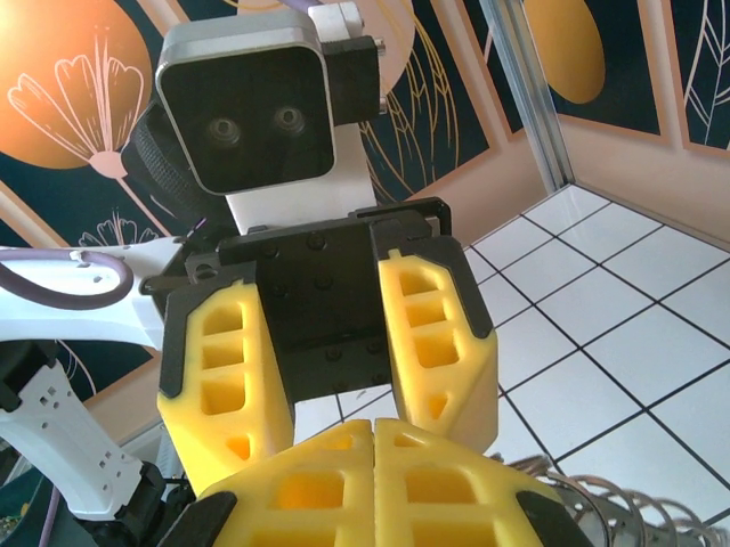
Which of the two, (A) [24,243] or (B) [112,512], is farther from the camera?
(A) [24,243]

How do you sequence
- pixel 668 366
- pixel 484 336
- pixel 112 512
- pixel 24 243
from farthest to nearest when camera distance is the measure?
1. pixel 24 243
2. pixel 112 512
3. pixel 668 366
4. pixel 484 336

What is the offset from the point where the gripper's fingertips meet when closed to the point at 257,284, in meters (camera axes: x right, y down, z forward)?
(-0.036, -0.032, 0.048)

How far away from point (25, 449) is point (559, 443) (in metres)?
0.507

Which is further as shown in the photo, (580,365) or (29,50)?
(29,50)

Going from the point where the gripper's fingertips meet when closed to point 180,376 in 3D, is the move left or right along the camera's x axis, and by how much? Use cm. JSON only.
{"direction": "left", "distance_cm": 4.7}

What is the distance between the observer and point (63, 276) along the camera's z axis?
28.5 cm

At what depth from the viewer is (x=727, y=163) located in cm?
47.4

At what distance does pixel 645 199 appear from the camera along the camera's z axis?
63.7 cm

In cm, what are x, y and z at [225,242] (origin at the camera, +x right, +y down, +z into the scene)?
(-4.7, -1.2, 15.0)

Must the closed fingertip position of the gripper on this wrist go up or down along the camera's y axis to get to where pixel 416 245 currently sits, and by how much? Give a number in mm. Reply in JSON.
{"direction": "up", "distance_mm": 44}

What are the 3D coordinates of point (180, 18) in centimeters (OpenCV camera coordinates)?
(-24.5, -34.6, 59.4)

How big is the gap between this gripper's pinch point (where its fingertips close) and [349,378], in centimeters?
8.0

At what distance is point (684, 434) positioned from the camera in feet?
1.284

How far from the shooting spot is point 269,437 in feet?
0.326

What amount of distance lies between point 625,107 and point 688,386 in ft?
1.163

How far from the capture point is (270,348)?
13.1 centimetres

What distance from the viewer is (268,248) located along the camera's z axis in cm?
14.8

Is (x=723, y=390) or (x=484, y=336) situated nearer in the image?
(x=484, y=336)

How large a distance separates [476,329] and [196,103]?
9.5 centimetres

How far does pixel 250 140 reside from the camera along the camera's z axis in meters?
0.133

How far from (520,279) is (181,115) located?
593 millimetres

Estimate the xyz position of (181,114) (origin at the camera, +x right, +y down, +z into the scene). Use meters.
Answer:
(-0.050, -0.045, 0.122)

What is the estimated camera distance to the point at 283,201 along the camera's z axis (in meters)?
0.167

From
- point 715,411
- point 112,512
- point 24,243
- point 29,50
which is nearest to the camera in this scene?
point 715,411

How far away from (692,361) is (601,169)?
0.366 meters
